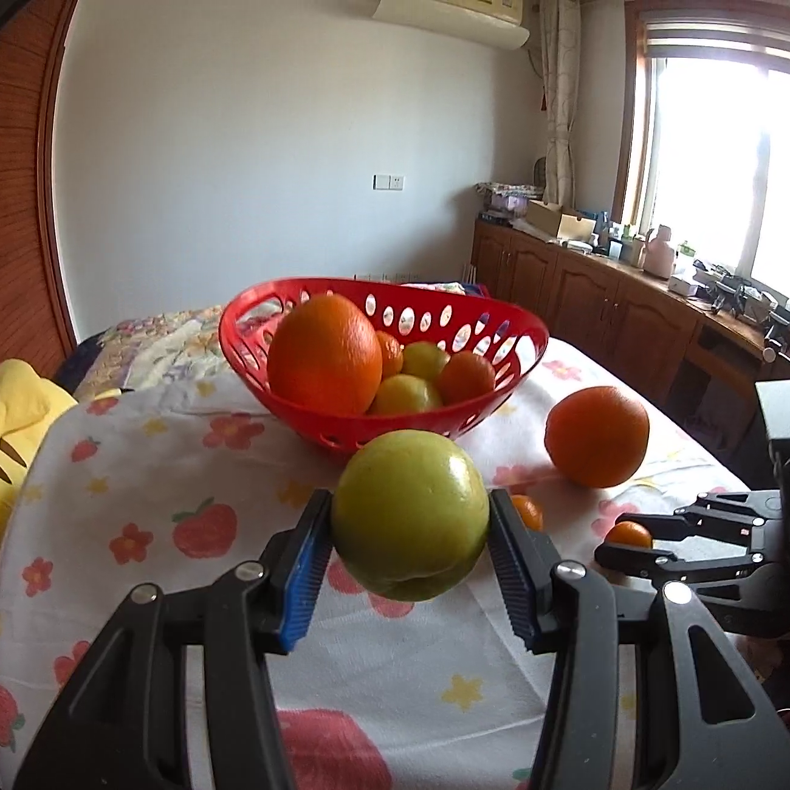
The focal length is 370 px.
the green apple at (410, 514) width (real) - 2 inches.
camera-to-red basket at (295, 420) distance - 8 inches.
